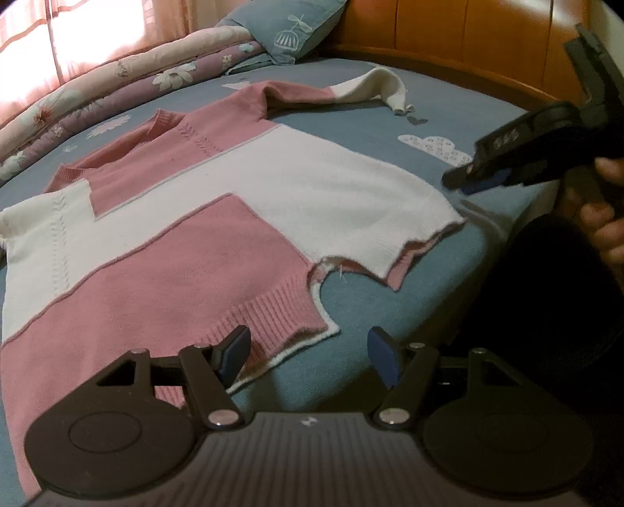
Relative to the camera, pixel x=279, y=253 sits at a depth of 0.209 meters.
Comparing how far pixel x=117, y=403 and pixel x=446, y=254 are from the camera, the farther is pixel x=446, y=254.
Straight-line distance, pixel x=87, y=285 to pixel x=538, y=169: 0.395 meters.
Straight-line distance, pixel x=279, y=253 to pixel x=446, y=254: 0.130 meters.
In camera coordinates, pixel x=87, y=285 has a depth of 0.201 meters.
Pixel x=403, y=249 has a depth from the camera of 0.211 meters.
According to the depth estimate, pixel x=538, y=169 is 0.176 meters from the camera.
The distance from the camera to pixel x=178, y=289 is 0.191 meters.
